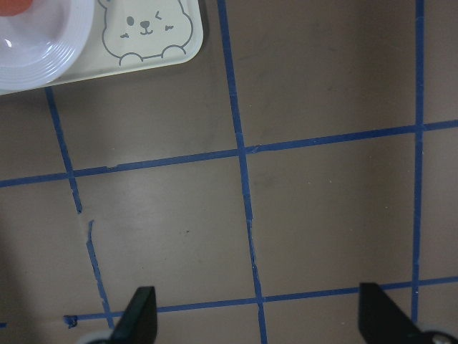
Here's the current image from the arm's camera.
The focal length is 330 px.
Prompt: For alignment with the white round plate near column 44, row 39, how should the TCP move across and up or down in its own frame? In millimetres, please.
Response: About 258 millimeters left and 207 millimeters up.

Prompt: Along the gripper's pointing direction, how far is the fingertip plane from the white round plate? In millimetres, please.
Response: About 293 millimeters, forward only.

